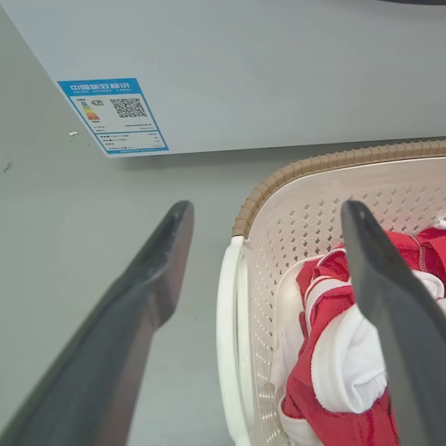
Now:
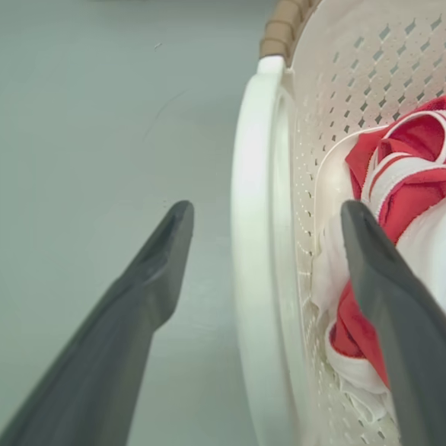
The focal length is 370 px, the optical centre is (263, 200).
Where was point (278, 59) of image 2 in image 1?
[241, 237]
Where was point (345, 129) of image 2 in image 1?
[295, 258]
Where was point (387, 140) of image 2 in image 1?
[318, 267]
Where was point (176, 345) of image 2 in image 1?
[173, 422]
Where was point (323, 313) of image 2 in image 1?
[278, 390]
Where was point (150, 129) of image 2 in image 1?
hidden
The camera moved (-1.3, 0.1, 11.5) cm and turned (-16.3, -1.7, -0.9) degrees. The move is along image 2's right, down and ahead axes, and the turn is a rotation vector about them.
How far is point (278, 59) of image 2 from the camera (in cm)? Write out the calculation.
Same point in image 1: (241, 237)
Lens distortion: small
With the camera's turn undone = (241, 237) rotated by (16.3, 1.7, 0.9) degrees = (252, 131)
Shift in y = 131 − 59 = 72 px
Pixels from centre = 131 − 200 = -69 px
Depth = (focal length × move down − pixels from centre × move ahead) ÷ shift = (370 × 0.1 − (-69) × 11.5) ÷ 72 = (37 − (-793.5)) ÷ 72 = 830.5 ÷ 72 = 11.5 cm
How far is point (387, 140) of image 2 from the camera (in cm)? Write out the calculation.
Same point in image 1: (318, 267)
Lens distortion: small
With the camera's turn undone = (318, 267) rotated by (16.3, 1.7, 0.9) degrees = (328, 162)
Shift in x = 328 − 387 = -59 px
Pixels from centre = 328 − 263 = 65 px
Depth = (focal length × move right − pixels from centre × move ahead) ÷ shift = (370 × (-1.3) − 65 × 11.5) ÷ (-59) = (-481 − 747.5) ÷ (-59) = -1228.5 ÷ (-59) = 20.8 cm
